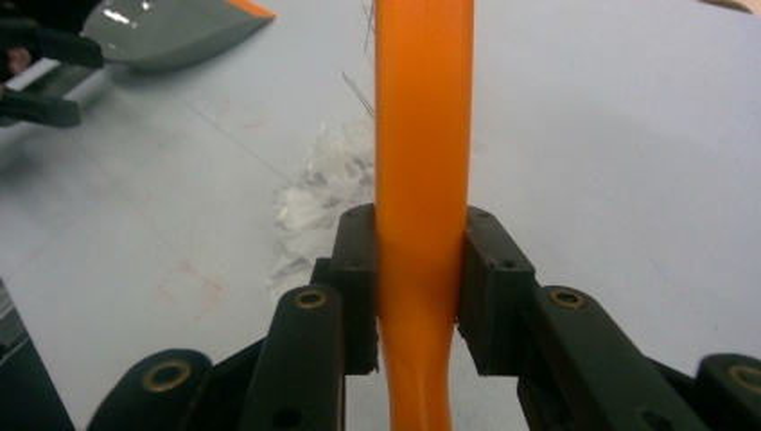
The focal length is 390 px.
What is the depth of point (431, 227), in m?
0.089
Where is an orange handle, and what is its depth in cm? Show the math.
Location: (424, 27)
Edges: (377, 215), (465, 215)
Size in the image = 465 - 377 = 88 px
Real size: about 2.0 cm
Distance from the camera = focal length * real size / size in the image = 390 * 2.0 / 88 = 8.9 cm
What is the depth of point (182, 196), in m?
0.304
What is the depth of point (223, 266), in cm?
26.5
